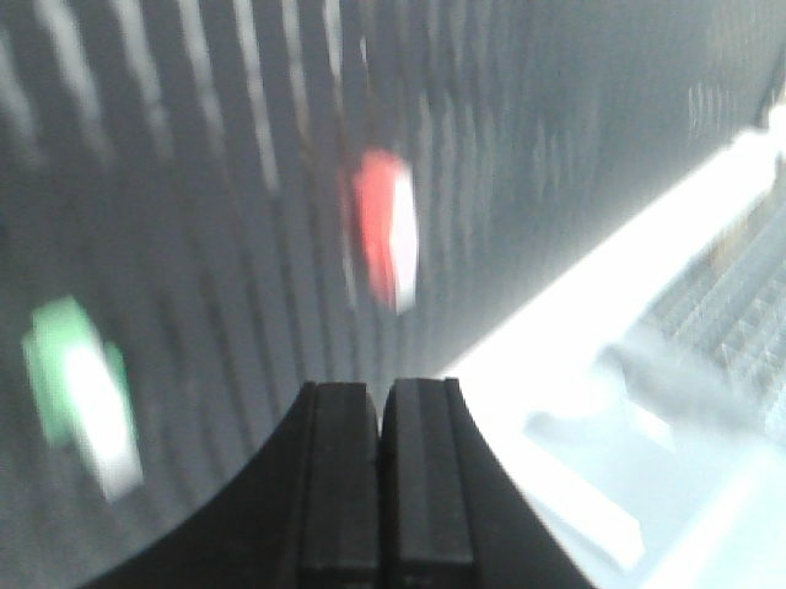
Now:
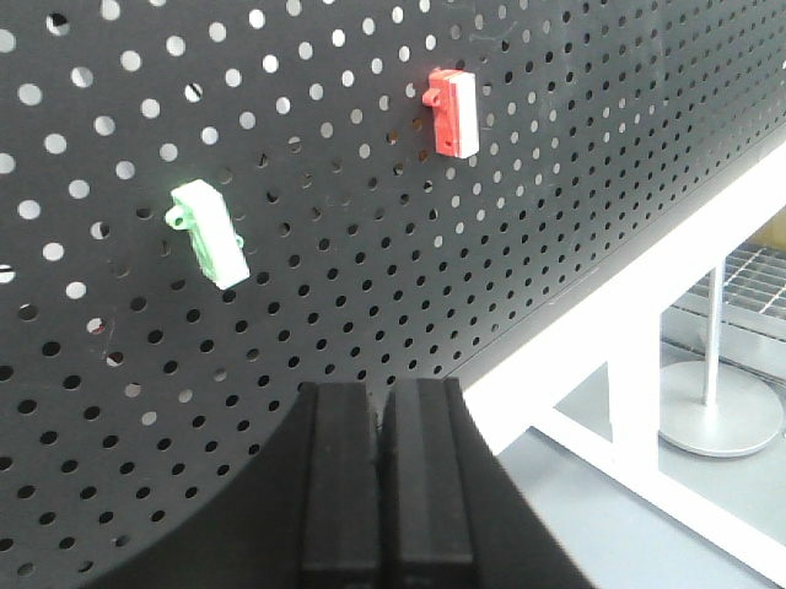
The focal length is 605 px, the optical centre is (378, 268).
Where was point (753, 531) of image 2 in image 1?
[587, 491]
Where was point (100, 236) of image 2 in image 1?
out of view
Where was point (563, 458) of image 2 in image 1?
hidden
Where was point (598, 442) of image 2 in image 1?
hidden
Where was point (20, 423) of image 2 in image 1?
out of view
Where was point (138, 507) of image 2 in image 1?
out of view
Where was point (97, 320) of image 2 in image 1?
out of view
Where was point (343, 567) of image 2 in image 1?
on the gripper
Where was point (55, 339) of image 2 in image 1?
out of view
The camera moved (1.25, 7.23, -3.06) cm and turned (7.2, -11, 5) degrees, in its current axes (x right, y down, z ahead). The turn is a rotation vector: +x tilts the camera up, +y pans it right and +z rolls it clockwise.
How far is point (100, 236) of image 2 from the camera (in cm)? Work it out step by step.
In image 1: out of view, so can't triangulate
Depth by eye: about 21.5 cm
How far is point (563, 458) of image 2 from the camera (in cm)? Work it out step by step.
In image 1: hidden, so can't triangulate
Depth by eye: about 132.3 cm
